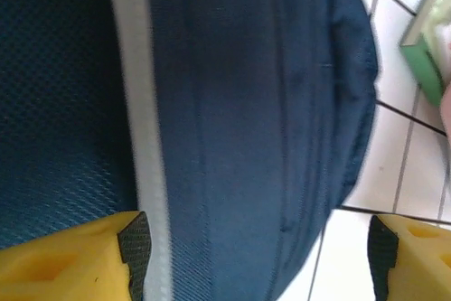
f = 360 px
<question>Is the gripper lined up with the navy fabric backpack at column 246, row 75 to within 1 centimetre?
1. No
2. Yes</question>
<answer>1</answer>
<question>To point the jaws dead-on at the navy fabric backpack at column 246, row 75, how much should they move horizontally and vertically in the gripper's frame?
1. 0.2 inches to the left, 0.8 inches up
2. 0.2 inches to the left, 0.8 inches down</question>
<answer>1</answer>
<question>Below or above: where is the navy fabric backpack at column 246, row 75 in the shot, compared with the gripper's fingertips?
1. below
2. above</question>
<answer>2</answer>
